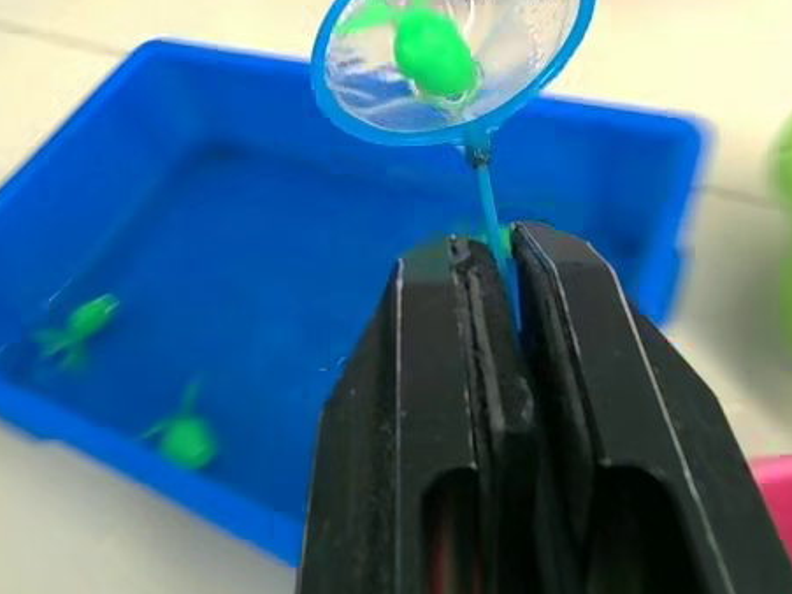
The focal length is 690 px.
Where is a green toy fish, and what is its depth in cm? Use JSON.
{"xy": [93, 317], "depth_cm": 32.8}
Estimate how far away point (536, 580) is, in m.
0.062
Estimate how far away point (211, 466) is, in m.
0.267
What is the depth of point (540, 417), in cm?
6.6
